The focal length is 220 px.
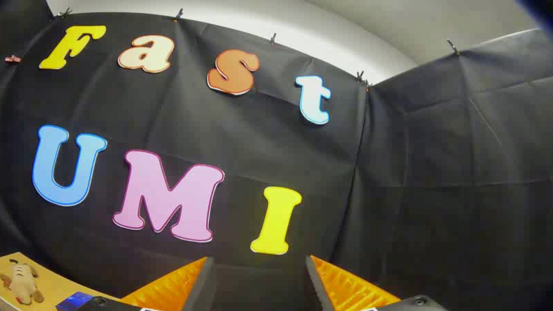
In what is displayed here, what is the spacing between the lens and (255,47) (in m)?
1.058

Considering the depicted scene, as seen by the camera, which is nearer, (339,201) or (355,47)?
(339,201)

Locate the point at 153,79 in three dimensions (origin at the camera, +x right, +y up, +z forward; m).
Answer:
(-0.502, 0.369, 0.788)

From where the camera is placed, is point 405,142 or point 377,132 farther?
point 377,132

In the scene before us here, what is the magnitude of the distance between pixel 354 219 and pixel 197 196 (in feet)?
2.458

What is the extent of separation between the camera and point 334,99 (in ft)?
3.882

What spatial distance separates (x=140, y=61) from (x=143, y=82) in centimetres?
14.5

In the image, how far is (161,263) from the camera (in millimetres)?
649

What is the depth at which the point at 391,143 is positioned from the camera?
3.396 ft

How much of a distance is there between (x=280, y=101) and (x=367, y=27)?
1.682 meters

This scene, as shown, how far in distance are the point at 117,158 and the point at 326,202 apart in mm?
909

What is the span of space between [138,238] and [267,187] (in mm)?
554

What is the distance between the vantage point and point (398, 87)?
1.095 m

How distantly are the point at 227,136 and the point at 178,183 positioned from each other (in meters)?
0.282

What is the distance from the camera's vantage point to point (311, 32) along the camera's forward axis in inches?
60.79

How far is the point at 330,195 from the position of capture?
102.3 cm

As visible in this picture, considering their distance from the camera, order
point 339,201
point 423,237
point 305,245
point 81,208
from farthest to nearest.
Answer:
point 339,201, point 305,245, point 423,237, point 81,208

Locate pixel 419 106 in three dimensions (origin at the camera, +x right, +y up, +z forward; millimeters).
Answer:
(701, 284, 925)

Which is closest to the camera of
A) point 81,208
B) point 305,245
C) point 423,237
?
point 81,208

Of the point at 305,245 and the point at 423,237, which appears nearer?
the point at 423,237

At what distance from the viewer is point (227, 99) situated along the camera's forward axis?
91.9 cm

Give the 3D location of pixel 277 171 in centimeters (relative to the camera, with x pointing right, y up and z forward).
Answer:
(0.3, -7.5, 93.0)

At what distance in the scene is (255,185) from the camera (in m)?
0.870
